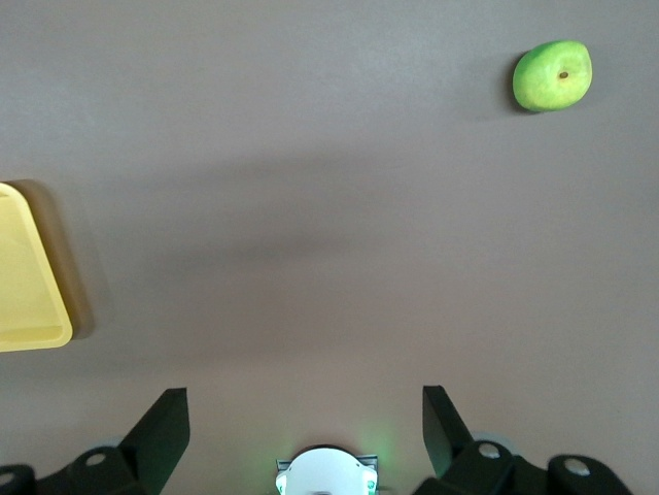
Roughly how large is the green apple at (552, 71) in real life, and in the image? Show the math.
Physical span: about 7.5 cm
Endpoints: (552, 41), (552, 109)
Span in the image = 109 - 41 = 68 px
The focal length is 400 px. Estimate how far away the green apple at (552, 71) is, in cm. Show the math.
Distance = focal length * physical span / span in the image = 400 * 7.5 / 68 = 44.1 cm
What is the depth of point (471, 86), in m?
0.515
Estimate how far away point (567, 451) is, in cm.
71.6
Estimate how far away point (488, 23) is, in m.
0.491
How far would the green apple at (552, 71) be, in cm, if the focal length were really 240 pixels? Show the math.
Distance = focal length * physical span / span in the image = 240 * 7.5 / 68 = 26.5 cm
